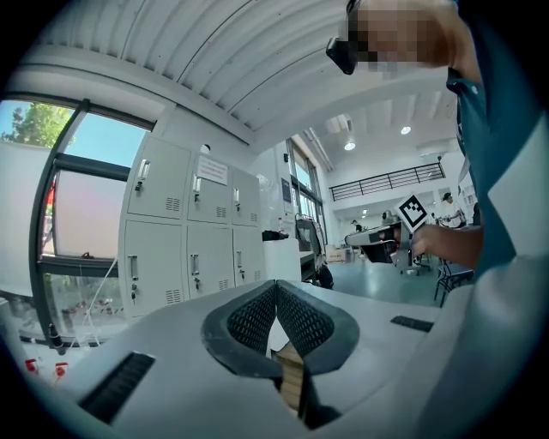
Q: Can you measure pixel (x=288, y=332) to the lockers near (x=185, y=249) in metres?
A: 0.69
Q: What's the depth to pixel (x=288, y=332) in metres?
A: 0.08
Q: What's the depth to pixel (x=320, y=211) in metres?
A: 5.76
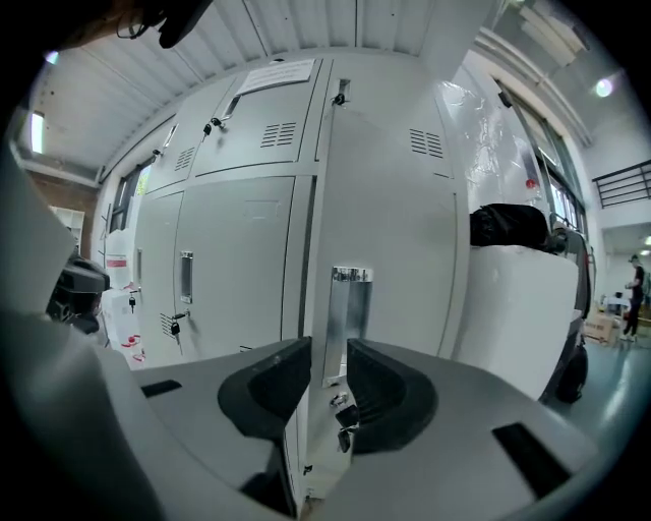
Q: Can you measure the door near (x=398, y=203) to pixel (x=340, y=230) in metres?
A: 0.10
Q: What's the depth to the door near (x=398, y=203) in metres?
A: 0.21
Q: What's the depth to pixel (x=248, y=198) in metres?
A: 0.26
